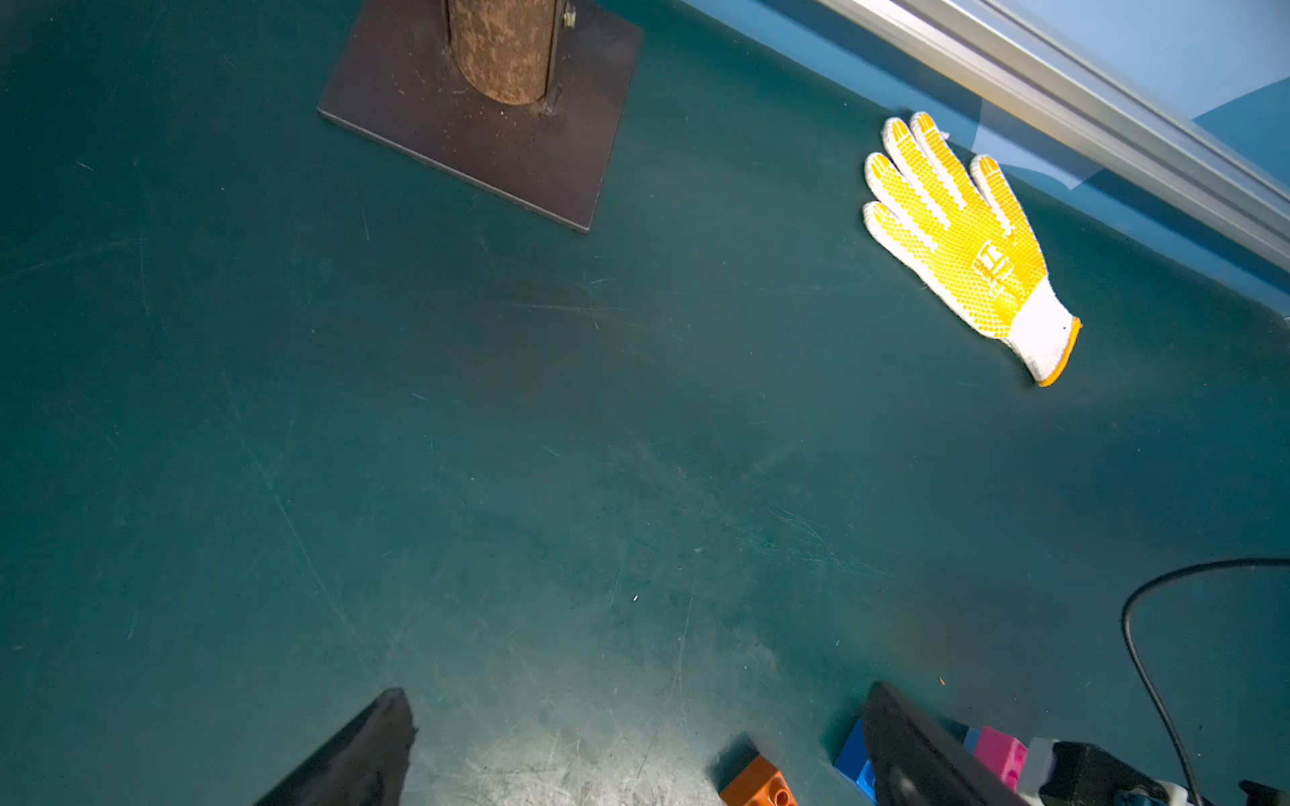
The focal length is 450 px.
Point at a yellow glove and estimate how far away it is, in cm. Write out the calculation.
Position in the image: (956, 230)
Opposite edges: (890, 158), (1077, 331)
Size in pixels = sqrt((1077 - 890)**2 + (331 - 158)**2) = 255 px
Physical size ~ 20.2 cm
Distance from the camera = focal length * physical size / size in pixels = 450 * 20.2 / 255 = 35.6 cm
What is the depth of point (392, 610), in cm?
21.1
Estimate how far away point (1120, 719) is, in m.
0.345
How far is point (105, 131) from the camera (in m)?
0.206
